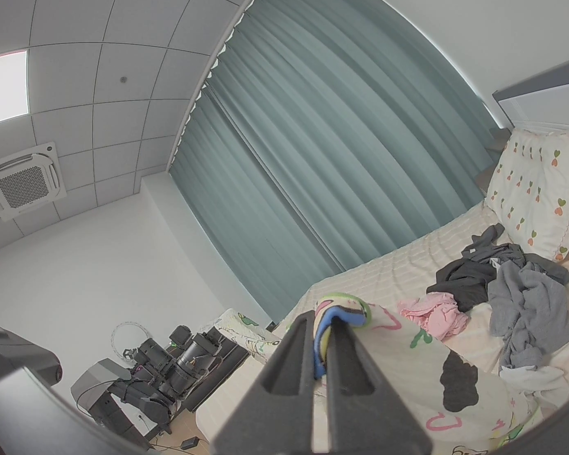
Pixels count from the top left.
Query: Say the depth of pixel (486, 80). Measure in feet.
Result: 1.9
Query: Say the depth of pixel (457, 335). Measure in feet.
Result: 1.5
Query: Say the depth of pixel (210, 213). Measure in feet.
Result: 9.5
